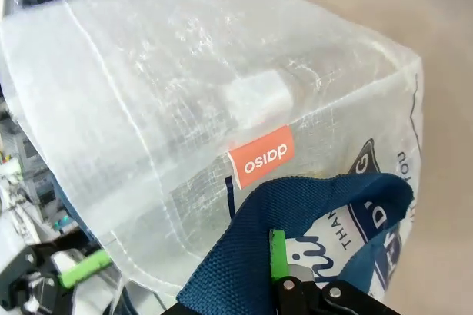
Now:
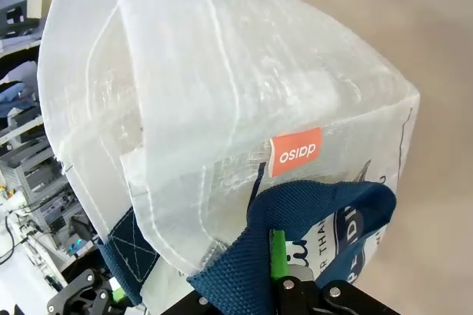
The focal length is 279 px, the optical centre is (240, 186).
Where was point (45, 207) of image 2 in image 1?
[38, 179]
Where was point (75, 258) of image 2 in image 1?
[60, 234]
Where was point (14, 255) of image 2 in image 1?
[0, 221]
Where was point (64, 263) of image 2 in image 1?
[48, 237]
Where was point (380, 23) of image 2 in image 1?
[409, 45]
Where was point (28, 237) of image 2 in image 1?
[17, 205]
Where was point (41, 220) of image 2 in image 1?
[32, 190]
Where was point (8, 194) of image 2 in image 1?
[3, 159]
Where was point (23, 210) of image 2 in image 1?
[16, 178]
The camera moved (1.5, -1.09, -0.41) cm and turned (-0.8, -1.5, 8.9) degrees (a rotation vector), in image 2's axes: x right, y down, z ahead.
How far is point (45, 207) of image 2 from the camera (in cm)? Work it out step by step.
In image 1: (38, 179)
Lens distortion: too large to triangulate
Estimated depth ≈ 203.4 cm
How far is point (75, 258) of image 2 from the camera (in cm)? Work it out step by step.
In image 1: (60, 234)
Lens distortion: too large to triangulate
Estimated depth ≈ 226.1 cm
